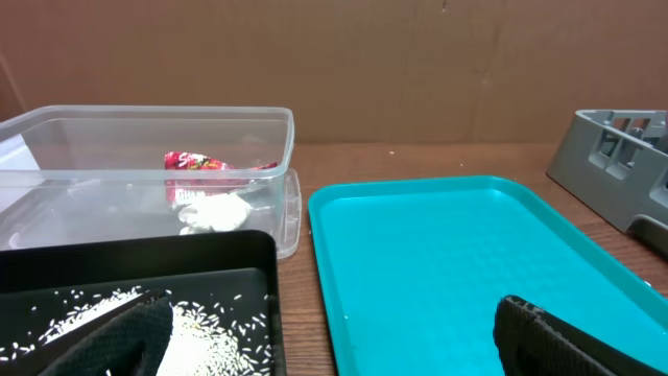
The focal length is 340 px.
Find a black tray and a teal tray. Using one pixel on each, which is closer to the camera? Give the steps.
Black tray: pixel (212, 266), depth ≈ 32.5 cm
Teal tray: pixel (434, 244), depth ≈ 37.7 cm
Compare the depths: 32.5 < 37.7
Closer: black tray
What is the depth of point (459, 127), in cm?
63.1
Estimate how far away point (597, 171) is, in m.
0.452
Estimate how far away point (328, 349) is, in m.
0.266
